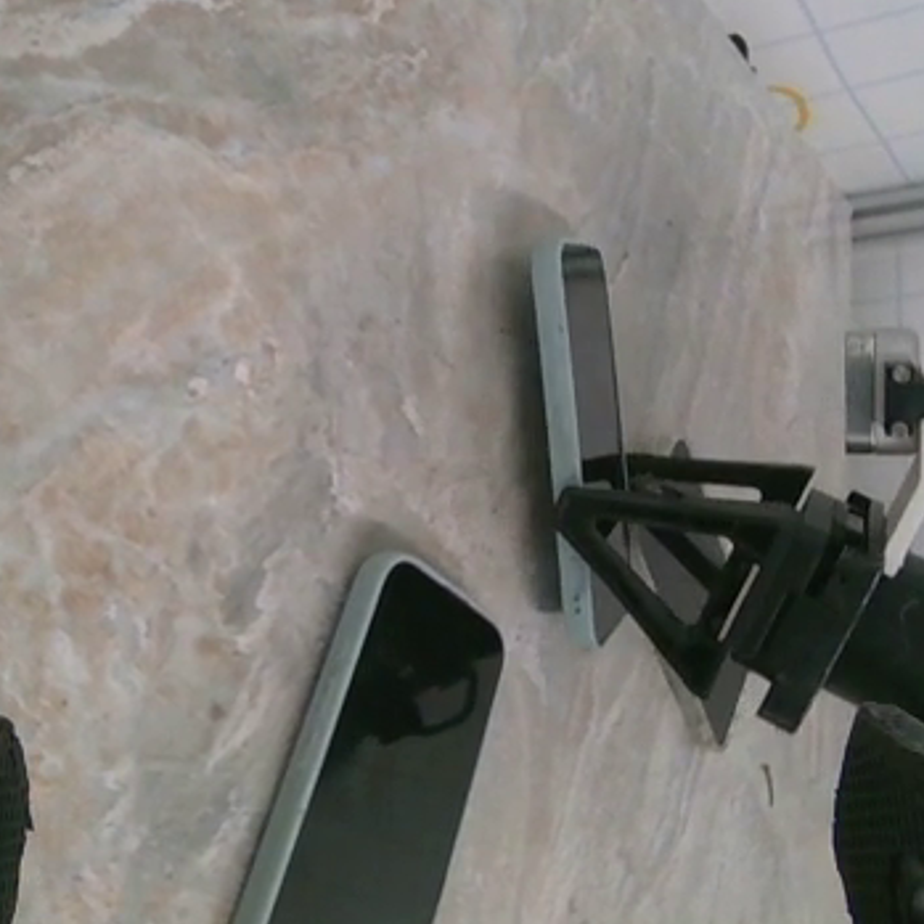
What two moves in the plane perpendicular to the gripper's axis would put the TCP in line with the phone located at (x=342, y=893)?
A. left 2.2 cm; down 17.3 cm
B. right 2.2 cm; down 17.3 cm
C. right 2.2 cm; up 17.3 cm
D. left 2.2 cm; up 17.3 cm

A. left 2.2 cm; down 17.3 cm

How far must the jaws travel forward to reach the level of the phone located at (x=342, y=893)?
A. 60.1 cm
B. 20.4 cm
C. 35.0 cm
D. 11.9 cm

D. 11.9 cm

